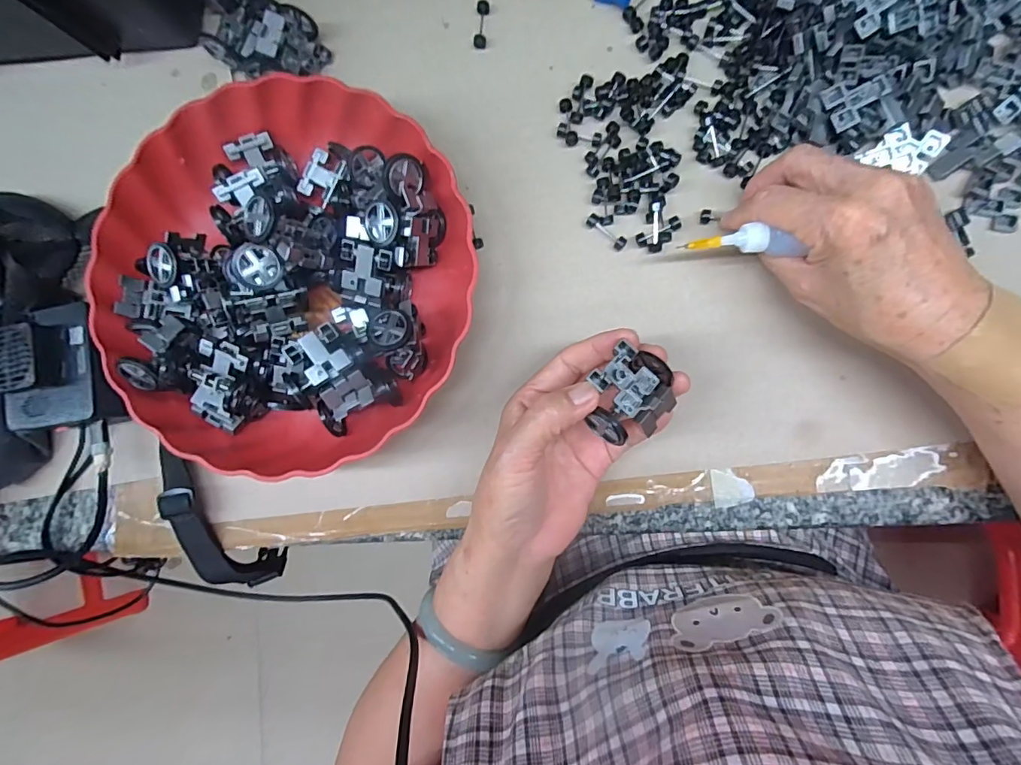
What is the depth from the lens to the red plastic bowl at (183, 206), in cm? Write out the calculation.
Edges: (280, 75), (280, 481)
Real size parallel to the image plane: about 26.7 cm
Apparent size = 481 - 75 = 406 px
Focal length: about 480 px
Distance from the camera = focal length * real size / apparent size = 480 * 26.7 / 406 = 31.6 cm
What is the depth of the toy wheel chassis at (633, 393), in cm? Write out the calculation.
Edges: (658, 357), (597, 434)
Real size parallel to the image plane: about 5.4 cm
Apparent size = sqrt((658 - 597)^2 + (434 - 357)^2) = 98 px
Distance from the camera = focal length * real size / apparent size = 480 * 5.4 / 98 = 26.4 cm
